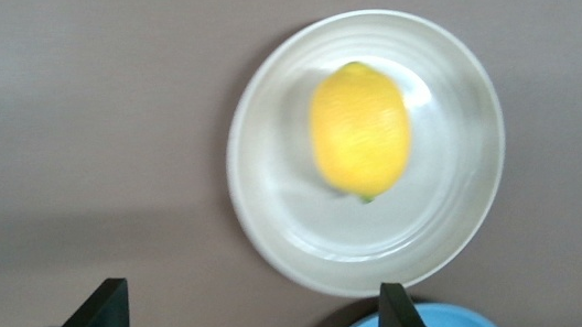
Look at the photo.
Operator: Taking x to grow rightward, would the offset dx = x_object - x_centre for the beige plate @ x=454, y=237 be negative or positive?
Robot: positive
Operator: To drag the beige plate @ x=454, y=237 toward the middle of the image, which side of it do you hold, right or left?
Robot: left
Operator: If a plan requires the lemon to be left of the gripper in the camera view, is that requirement met?
Robot: no
